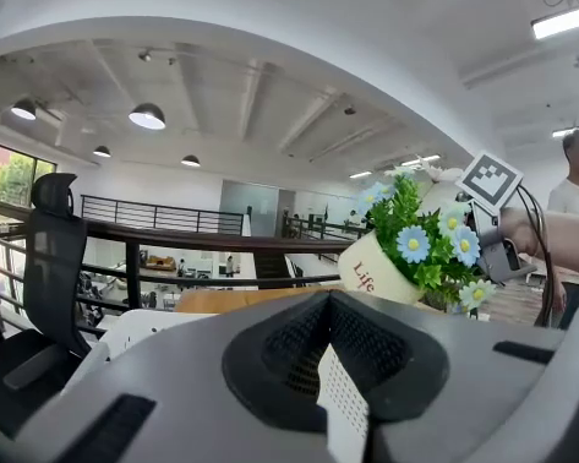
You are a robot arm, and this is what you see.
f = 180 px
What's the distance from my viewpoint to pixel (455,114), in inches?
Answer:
Maybe 54 in.
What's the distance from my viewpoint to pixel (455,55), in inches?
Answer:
Maybe 46 in.
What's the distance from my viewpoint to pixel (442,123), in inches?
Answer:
Maybe 50 in.
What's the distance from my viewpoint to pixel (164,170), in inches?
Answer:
Maybe 216 in.
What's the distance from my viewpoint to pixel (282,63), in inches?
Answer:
Maybe 37 in.
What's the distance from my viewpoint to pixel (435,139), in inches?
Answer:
Maybe 56 in.
